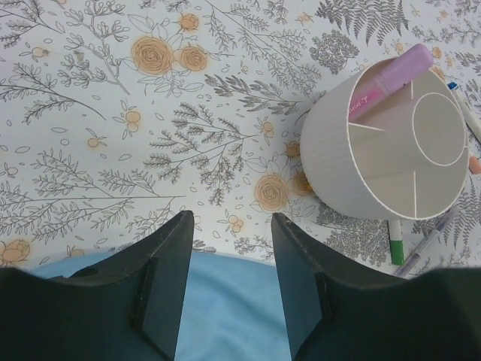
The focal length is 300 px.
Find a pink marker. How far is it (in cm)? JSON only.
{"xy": [416, 60], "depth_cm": 24.9}
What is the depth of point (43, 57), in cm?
25.3
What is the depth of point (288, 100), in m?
0.333
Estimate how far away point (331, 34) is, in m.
0.365
